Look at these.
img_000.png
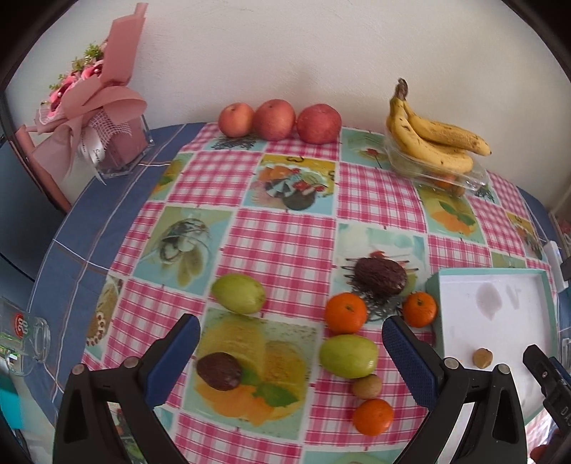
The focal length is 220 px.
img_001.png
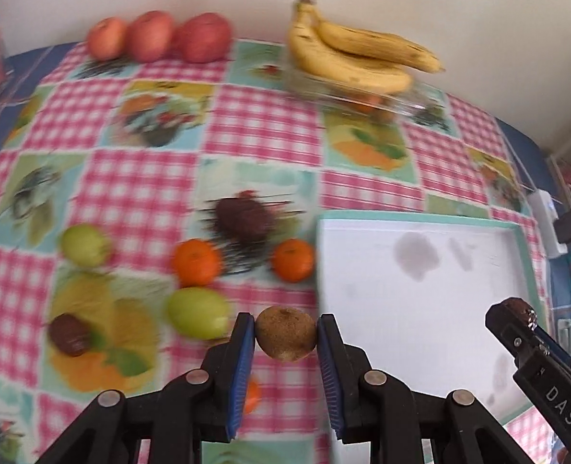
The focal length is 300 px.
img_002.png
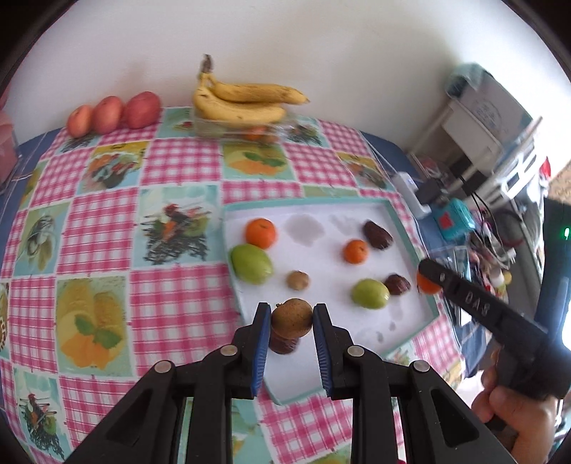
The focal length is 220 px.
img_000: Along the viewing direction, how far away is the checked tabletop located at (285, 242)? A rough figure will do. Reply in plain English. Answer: The camera is 25 cm from the checked tabletop located at (285, 242).
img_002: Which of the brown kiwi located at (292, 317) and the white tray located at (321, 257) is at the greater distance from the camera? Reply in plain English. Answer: Probably the white tray.
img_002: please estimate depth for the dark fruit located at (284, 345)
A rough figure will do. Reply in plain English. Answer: It's about 20 cm away.
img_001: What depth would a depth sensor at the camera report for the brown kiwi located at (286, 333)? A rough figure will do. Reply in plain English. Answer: It's 11 cm away.
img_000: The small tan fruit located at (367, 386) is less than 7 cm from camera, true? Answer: no
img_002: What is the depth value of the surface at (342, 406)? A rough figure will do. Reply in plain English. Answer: The surface at (342, 406) sits about 21 cm away.
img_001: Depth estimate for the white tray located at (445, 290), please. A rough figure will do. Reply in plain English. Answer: Its depth is about 27 cm.
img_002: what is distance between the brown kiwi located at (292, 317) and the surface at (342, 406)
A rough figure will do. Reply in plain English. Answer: Just about 18 cm.
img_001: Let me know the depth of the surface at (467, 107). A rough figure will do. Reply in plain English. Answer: The depth is 43 cm.
